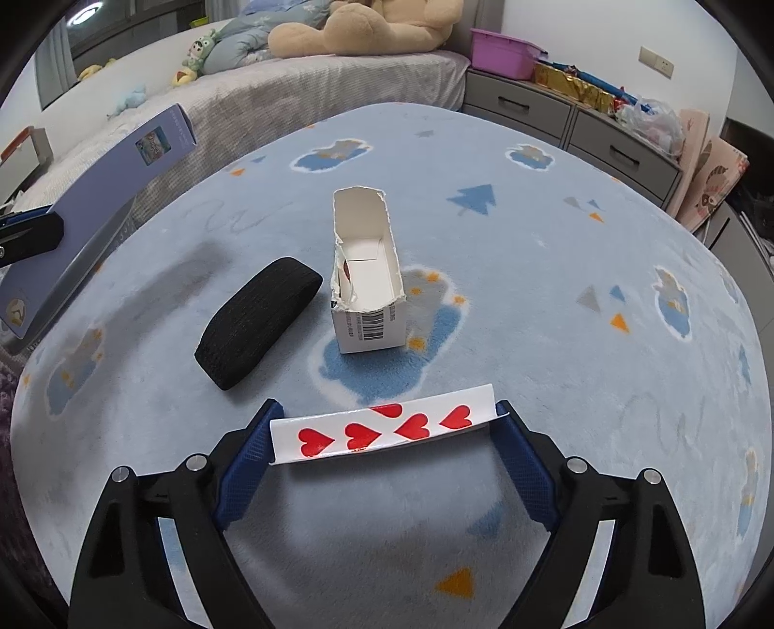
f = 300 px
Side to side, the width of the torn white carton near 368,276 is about 3 centimetres.
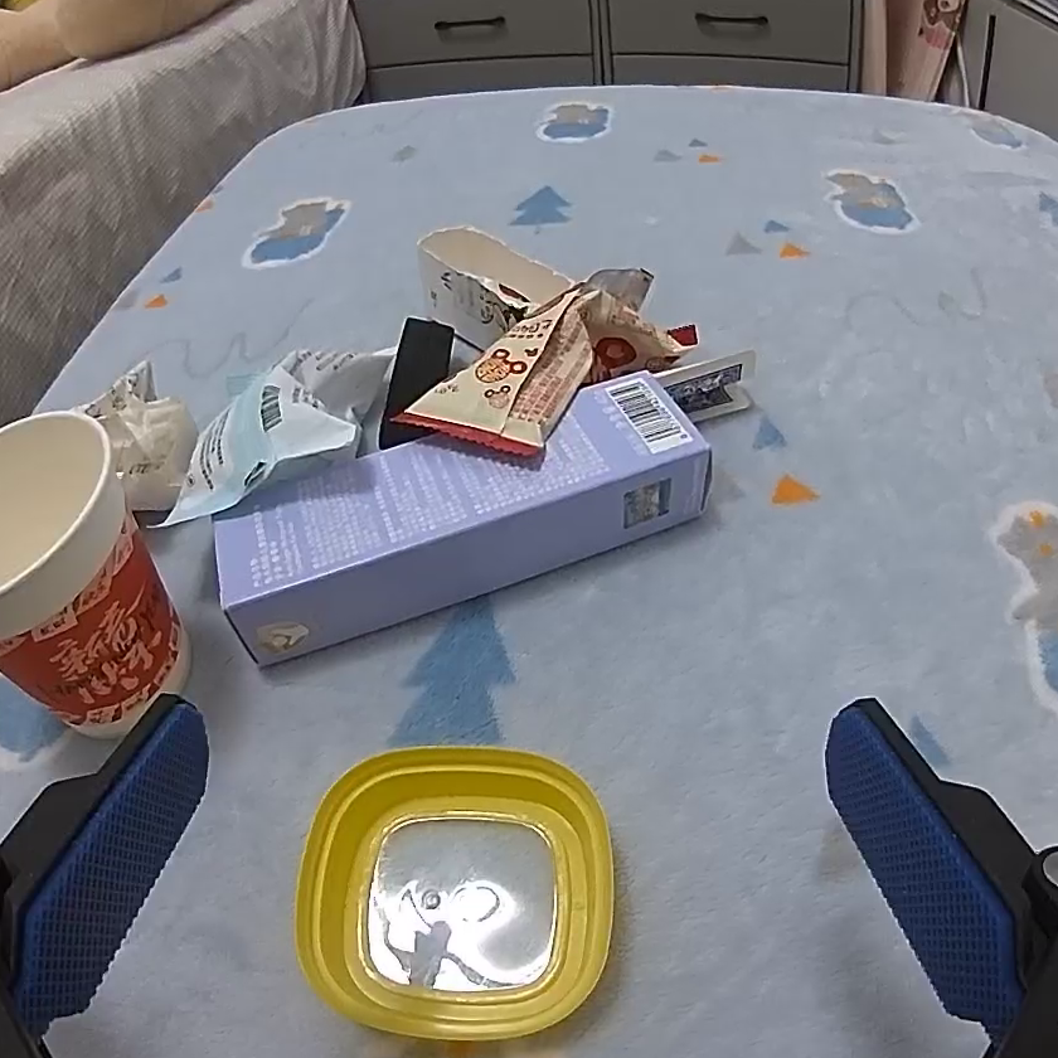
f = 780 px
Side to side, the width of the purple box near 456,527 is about 5 centimetres.
